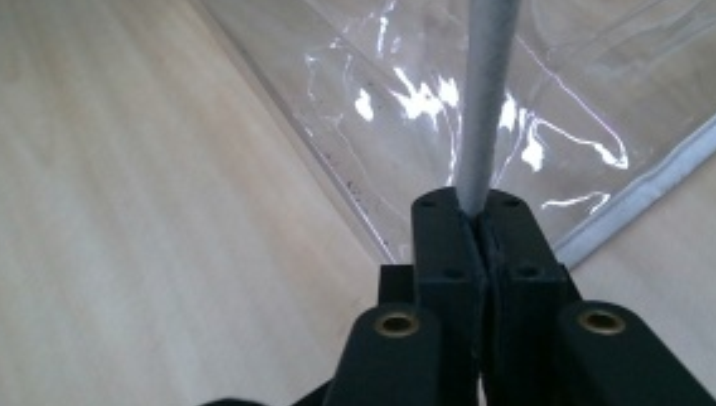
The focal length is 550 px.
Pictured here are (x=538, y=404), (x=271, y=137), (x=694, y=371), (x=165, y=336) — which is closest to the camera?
(x=538, y=404)

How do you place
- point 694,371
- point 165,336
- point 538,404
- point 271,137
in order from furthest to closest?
point 271,137
point 165,336
point 694,371
point 538,404

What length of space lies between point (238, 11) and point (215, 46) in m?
0.02

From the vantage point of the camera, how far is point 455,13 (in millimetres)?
230

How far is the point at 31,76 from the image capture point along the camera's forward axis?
23.9cm

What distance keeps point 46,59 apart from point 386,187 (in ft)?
0.52

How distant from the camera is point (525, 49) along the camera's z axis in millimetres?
219

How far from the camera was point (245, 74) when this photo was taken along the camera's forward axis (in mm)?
227

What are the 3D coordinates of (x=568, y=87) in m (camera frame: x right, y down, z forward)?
(0.083, -0.046, 0.208)

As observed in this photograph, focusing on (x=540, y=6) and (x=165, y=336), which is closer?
(x=165, y=336)

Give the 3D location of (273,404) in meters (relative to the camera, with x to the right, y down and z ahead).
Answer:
(-0.024, 0.060, 0.166)

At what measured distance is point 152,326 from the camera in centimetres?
18.3

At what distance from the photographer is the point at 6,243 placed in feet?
0.67

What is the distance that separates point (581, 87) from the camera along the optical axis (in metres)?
0.21

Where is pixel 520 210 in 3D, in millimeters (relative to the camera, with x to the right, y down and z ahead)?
(30, 1, 99)

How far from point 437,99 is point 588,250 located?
80mm

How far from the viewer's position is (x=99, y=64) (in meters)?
0.24

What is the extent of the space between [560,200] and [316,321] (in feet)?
0.30

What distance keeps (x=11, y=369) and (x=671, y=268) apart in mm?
212

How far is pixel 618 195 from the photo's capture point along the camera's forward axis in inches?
7.27

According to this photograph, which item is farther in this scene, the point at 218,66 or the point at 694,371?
the point at 218,66

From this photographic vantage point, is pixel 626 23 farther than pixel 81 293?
Yes

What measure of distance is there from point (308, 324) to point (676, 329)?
116mm
